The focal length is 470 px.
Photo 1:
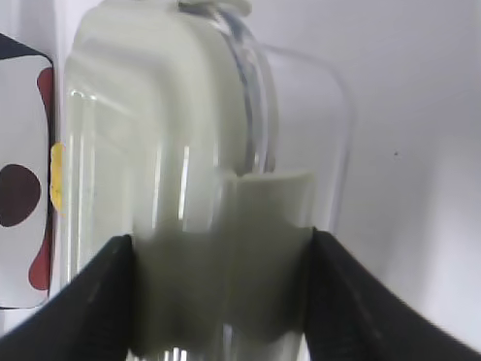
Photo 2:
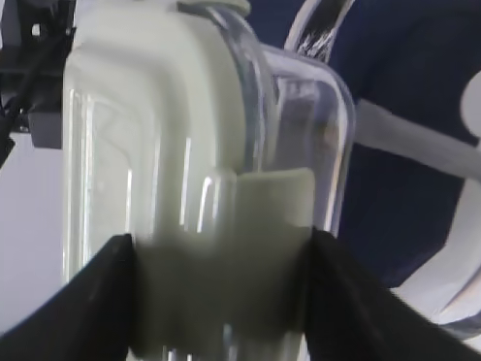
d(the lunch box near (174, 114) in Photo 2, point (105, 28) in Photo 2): 0.046 meters
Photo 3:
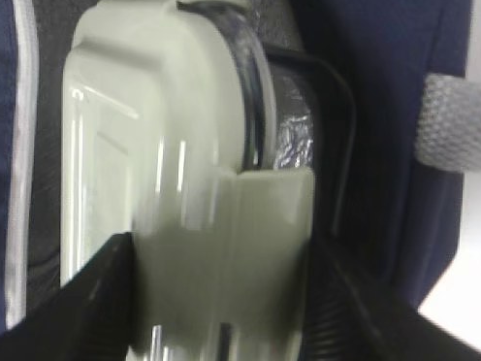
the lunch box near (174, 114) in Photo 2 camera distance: 0.097 meters
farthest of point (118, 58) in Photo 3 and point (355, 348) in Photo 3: point (118, 58) in Photo 3
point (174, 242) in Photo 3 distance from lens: 0.100 meters
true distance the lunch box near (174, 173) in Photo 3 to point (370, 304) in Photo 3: 0.045 meters
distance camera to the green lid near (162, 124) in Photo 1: 0.097 meters
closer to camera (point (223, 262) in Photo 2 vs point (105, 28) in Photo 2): point (223, 262) in Photo 2
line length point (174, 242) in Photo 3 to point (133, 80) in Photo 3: 0.037 meters
